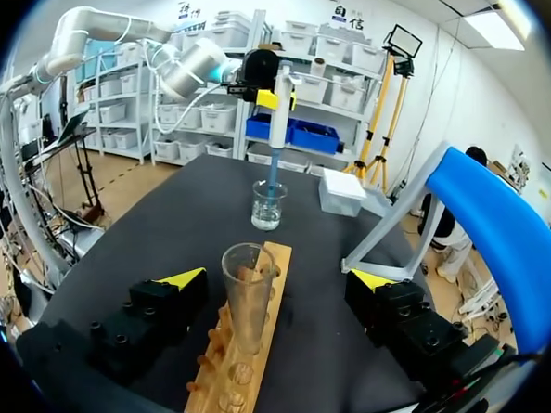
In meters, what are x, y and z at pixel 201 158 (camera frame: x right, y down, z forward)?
(-0.261, -0.170, 0.644)

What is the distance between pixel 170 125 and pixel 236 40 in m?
1.18

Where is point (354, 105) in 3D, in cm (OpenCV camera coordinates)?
(68.3, -87.1, 143.0)

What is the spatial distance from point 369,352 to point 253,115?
2.14 m

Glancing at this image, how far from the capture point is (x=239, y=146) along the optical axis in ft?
6.03

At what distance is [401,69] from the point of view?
4.022ft

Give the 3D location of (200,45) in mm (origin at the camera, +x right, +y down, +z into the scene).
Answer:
(-175, -368, 313)

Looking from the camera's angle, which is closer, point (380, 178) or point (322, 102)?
point (322, 102)

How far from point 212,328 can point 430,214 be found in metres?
0.36

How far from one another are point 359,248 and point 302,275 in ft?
0.35

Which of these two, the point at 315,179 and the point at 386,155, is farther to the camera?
the point at 386,155

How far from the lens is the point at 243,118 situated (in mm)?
1674

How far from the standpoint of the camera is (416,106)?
5.368 feet

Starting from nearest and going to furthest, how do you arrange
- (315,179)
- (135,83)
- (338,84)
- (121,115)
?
1. (315,179)
2. (338,84)
3. (135,83)
4. (121,115)

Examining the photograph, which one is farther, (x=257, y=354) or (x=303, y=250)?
(x=303, y=250)

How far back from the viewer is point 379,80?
1230 millimetres

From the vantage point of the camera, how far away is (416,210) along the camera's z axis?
7.100 feet

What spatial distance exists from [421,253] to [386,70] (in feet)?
5.14

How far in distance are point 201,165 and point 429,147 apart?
259.3 centimetres

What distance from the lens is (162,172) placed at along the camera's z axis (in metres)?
2.03

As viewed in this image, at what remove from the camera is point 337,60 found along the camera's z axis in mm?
1274

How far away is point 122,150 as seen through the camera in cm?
213.5

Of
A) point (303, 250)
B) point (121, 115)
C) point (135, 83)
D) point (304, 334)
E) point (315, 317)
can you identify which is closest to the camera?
point (304, 334)
